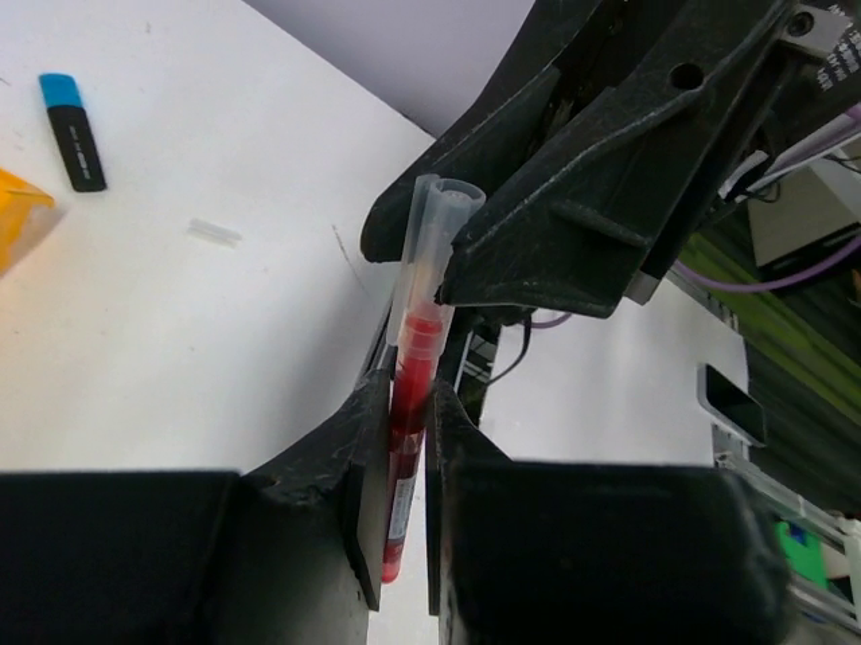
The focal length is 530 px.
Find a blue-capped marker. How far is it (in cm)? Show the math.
Position in the image: (71, 129)
Endpoints: (55, 138), (90, 126)
Span in the image = √((90 − 55)² + (138 − 126)²) = 37 px
True span ≈ 2.8 cm
Depth = focal length × true span / span in the image = 530 × 2.8 / 37 = 40.1 cm
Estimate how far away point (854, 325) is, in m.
3.54
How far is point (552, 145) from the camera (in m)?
0.12
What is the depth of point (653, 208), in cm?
14.3
